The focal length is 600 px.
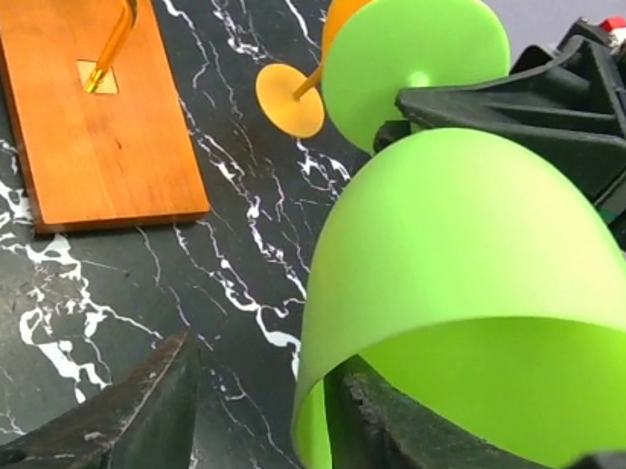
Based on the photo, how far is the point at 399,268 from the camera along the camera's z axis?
4.73 inches

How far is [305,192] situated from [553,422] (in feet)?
1.240

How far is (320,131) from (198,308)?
8.87 inches

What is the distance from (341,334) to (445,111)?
12.0 cm

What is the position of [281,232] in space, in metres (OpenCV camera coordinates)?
(-0.027, -0.001, 0.489)

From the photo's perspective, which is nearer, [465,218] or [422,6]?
[465,218]

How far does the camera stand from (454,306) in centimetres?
10.8

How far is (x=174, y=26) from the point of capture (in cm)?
49.8

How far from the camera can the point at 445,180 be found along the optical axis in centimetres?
13.8

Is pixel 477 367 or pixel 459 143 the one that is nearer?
pixel 459 143

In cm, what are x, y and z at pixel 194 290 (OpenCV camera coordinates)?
(-8.5, 4.0, 41.9)

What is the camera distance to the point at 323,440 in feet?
0.471

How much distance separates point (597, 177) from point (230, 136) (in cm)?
32.9

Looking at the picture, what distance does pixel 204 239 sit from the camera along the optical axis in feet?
1.446

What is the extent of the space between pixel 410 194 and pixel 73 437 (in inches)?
3.45

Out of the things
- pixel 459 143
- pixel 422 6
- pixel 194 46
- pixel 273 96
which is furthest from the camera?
pixel 273 96

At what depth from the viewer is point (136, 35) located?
44.4cm

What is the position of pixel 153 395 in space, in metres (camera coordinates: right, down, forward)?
(-0.028, 0.028, 0.099)

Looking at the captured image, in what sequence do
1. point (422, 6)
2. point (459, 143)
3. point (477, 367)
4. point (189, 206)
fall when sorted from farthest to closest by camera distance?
point (189, 206) → point (422, 6) → point (477, 367) → point (459, 143)

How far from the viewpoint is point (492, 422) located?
6.69 inches

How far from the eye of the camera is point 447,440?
8.4 cm

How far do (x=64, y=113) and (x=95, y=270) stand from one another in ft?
0.343
